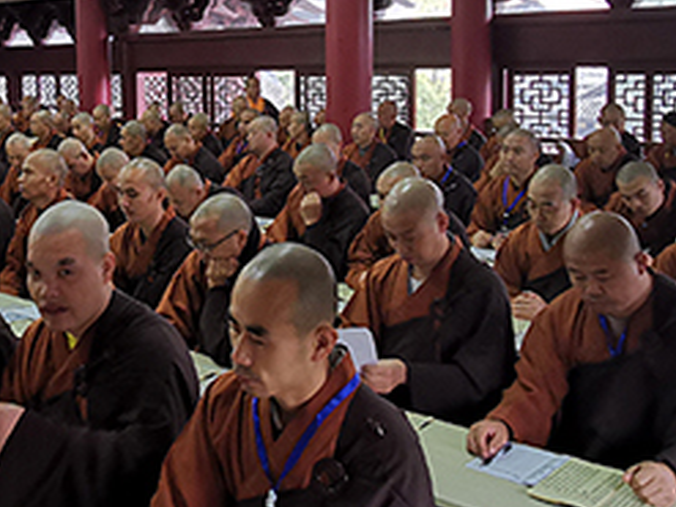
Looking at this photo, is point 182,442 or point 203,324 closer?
point 182,442

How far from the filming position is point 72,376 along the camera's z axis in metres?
2.84

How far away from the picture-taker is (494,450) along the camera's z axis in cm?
304

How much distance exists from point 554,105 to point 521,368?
874 centimetres

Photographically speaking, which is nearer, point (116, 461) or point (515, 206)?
point (116, 461)

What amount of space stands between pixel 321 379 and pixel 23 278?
14.6 ft

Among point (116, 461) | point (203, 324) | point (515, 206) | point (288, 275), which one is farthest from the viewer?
point (515, 206)

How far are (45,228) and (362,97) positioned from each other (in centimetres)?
650

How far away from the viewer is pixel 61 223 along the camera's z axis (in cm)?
279

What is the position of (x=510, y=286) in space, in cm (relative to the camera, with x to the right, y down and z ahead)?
(80, 16, 526)

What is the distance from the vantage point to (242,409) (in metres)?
2.25

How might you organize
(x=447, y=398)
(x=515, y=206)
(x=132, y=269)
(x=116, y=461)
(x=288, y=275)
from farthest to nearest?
(x=515, y=206)
(x=132, y=269)
(x=447, y=398)
(x=116, y=461)
(x=288, y=275)

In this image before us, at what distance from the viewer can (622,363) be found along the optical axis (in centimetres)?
328

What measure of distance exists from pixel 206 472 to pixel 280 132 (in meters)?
8.86

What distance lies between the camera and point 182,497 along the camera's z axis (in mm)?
2252

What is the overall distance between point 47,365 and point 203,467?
865 millimetres

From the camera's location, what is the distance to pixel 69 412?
280cm

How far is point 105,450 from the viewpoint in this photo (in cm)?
263

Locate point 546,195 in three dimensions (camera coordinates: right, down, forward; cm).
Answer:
(91, -26, 494)

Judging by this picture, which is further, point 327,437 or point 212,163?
point 212,163

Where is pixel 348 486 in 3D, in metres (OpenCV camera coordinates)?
(0.02, 0.46, 2.07)

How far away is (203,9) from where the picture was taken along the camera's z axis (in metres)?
14.3

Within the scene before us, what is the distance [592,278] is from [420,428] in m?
0.67
